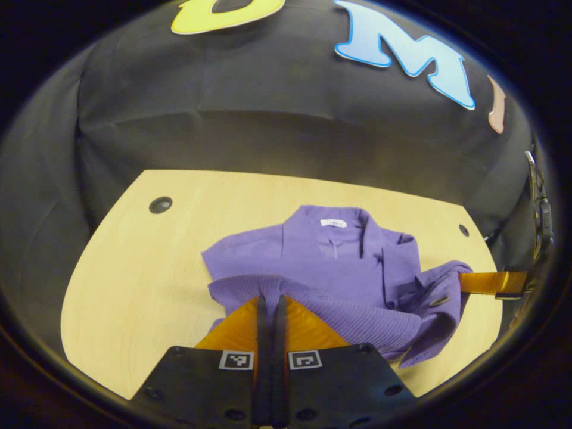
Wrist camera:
The 3D distance between the spot at pixel 429,186 and the spot at pixel 259,123 comes to 54.8 centimeters.
The spot at pixel 302,293 sits 15.4 centimeters from the camera.
The depth of the spot at pixel 428,187 is 48.6 centimeters.
The camera sees the spot at pixel 429,186 at a depth of 48.0 centimeters.
In camera coordinates, the spot at pixel 252,306 has a depth of 12.2 centimeters.
